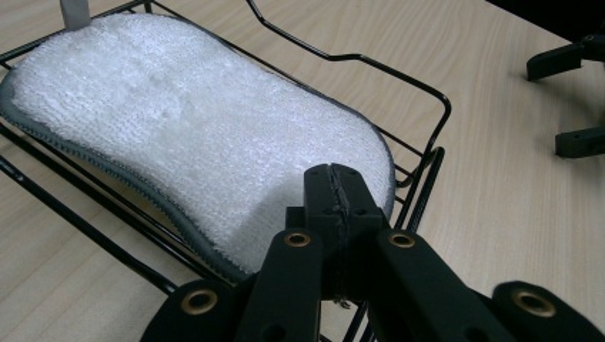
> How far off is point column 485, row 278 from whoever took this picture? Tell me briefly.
Measured from the camera, point column 485, row 278 is 171 mm away.
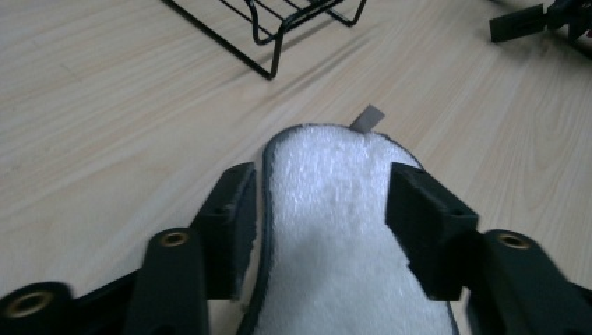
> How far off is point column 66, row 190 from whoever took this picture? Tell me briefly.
Measured from the camera, point column 66, row 190 is 138 mm away.
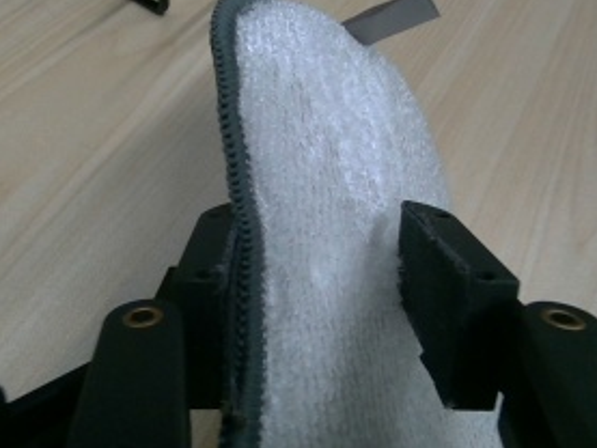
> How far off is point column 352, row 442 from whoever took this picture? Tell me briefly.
Measured from the camera, point column 352, row 442 is 88 mm away.
